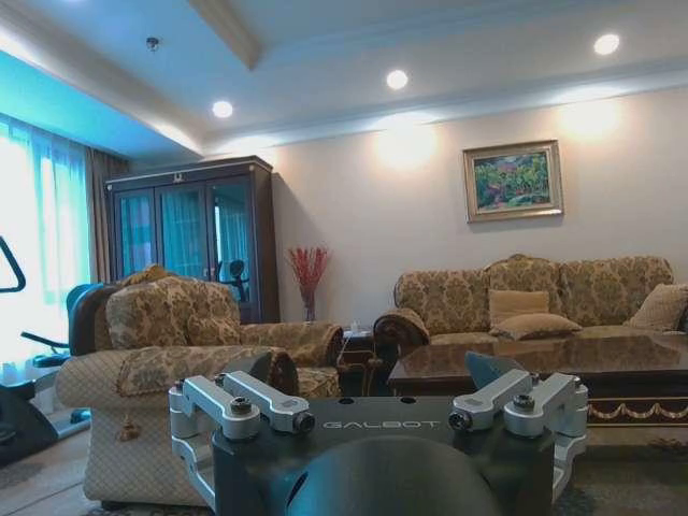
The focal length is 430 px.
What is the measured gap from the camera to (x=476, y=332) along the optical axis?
328.8 cm

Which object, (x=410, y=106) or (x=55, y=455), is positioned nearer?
(x=55, y=455)

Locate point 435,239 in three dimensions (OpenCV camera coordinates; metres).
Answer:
(0.803, -0.220, 3.783)

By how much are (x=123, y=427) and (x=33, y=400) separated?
1935 millimetres

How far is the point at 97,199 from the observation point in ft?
13.20

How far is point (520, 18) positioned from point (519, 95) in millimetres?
1016

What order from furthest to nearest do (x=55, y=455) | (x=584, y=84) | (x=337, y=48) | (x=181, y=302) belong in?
(x=584, y=84) > (x=337, y=48) > (x=55, y=455) > (x=181, y=302)

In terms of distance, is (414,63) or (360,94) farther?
(360,94)

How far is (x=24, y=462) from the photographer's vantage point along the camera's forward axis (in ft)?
7.81

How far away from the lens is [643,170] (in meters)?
3.45

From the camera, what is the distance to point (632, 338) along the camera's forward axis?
215.9cm

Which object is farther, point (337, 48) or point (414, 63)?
point (414, 63)

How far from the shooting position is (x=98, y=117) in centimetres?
326.7

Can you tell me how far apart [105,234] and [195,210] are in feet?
3.18

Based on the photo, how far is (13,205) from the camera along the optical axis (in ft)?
11.04

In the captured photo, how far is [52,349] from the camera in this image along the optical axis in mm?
3325

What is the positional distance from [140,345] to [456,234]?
2772 millimetres

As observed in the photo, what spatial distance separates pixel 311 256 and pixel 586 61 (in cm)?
280.5

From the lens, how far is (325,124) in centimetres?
404.1

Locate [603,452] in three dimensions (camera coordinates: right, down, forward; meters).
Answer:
(1.242, 0.908, 2.025)

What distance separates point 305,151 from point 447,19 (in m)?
1.75

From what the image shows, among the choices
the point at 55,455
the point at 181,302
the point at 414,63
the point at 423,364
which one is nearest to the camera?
the point at 423,364

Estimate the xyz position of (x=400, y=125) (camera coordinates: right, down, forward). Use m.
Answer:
(0.502, -1.277, 3.895)
